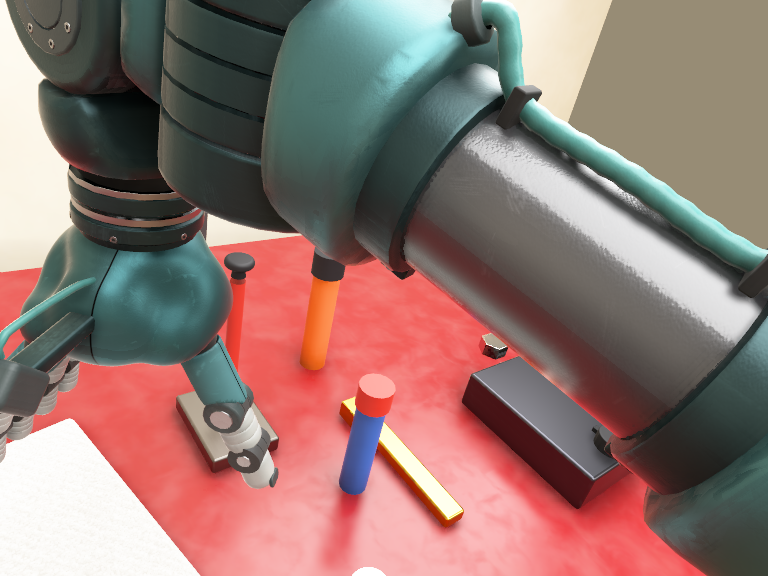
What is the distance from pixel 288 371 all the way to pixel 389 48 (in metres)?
0.575

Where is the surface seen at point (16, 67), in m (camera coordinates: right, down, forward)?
(-0.514, -0.308, 0.777)

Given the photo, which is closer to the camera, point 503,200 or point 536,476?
point 503,200

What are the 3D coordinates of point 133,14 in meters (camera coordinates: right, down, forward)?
(-0.083, -0.090, 0.184)

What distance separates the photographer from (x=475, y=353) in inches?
31.13

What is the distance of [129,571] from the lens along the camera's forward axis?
1.386ft

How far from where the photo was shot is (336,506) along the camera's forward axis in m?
0.524

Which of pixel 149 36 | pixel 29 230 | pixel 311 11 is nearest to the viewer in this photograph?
pixel 311 11

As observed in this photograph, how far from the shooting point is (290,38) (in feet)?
0.475

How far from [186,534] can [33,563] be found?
0.109 m

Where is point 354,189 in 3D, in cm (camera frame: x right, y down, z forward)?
(-0.8, -2.6, 14.8)

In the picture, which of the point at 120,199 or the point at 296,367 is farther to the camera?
the point at 296,367

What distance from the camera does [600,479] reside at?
566mm

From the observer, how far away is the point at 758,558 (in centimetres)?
11.0

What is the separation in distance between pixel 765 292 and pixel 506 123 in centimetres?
7.2

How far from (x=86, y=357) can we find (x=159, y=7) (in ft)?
0.518

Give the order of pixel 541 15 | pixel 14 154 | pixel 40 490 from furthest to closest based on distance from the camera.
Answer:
pixel 541 15 > pixel 14 154 > pixel 40 490

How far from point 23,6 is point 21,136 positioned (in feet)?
2.451

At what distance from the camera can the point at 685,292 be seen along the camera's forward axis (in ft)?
0.408

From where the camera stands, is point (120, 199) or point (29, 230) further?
point (29, 230)

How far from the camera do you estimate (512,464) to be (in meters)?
0.617

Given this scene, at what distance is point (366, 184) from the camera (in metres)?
0.149

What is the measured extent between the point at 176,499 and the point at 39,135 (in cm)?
63.3
